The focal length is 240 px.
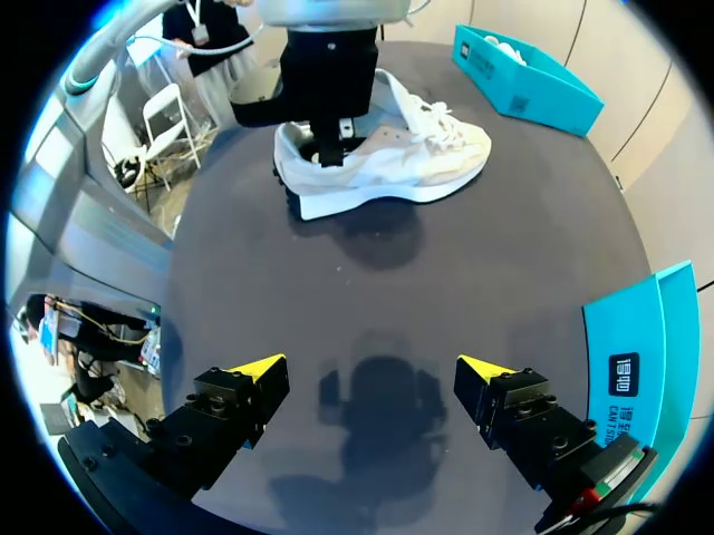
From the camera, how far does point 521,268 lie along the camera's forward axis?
10.13 inches

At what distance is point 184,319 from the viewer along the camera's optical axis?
25.9 centimetres

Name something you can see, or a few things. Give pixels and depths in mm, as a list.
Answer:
- white sneaker [413, 167]: 246 mm

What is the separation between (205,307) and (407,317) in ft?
0.884

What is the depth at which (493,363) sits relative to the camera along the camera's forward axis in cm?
22.5

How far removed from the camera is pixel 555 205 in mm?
285

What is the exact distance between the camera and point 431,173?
0.254 metres

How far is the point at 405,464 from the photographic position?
0.195 m

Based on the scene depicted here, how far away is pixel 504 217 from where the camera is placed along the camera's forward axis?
0.281 metres

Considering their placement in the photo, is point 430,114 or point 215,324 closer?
point 430,114

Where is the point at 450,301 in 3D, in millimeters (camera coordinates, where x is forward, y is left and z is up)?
(251, -86, -30)

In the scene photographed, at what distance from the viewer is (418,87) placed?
0.397 meters

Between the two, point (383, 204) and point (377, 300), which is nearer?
point (377, 300)

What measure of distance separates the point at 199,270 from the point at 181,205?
1.705 m

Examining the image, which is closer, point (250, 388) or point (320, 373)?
point (250, 388)

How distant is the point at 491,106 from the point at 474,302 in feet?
1.474

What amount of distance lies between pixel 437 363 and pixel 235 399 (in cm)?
21.2

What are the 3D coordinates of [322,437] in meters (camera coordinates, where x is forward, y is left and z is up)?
(0.210, 0.055, -0.180)
